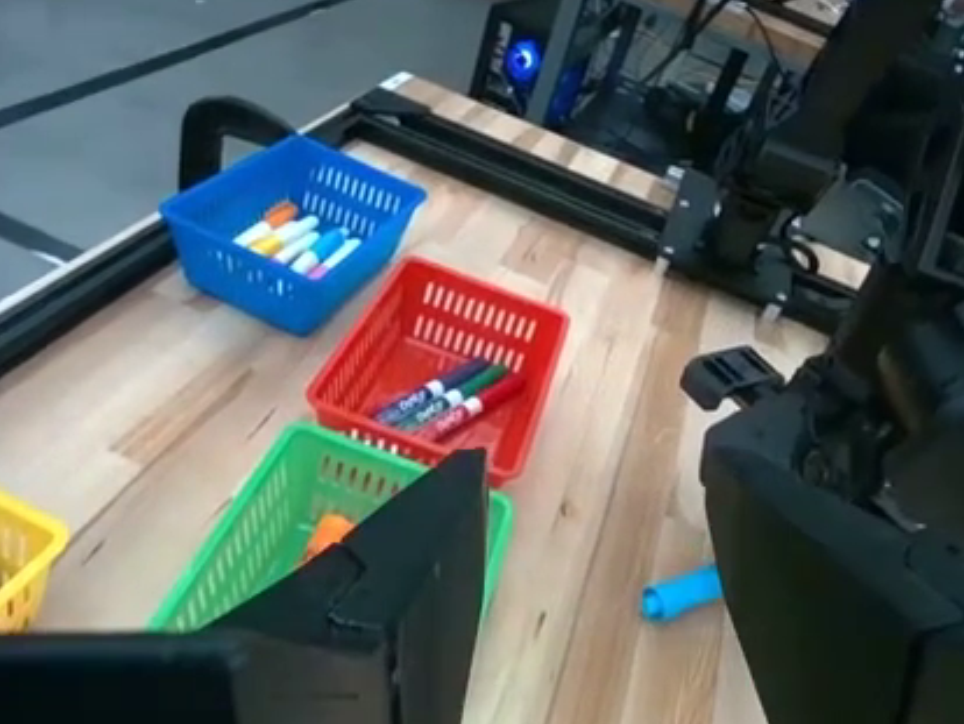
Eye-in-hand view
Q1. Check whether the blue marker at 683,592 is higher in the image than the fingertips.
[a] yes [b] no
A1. b

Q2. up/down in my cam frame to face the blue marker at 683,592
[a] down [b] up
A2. a

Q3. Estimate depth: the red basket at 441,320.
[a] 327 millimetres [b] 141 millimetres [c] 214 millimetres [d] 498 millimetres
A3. d

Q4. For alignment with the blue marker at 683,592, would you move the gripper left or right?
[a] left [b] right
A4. b

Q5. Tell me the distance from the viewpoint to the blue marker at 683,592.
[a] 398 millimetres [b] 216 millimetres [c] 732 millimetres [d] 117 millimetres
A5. a

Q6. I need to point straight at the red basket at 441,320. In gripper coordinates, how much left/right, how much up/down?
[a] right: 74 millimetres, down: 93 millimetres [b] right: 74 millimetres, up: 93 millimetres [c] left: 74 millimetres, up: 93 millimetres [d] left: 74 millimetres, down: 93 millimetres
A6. d

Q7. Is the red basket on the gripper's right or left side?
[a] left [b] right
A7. a

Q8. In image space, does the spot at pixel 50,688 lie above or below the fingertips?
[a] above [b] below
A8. b

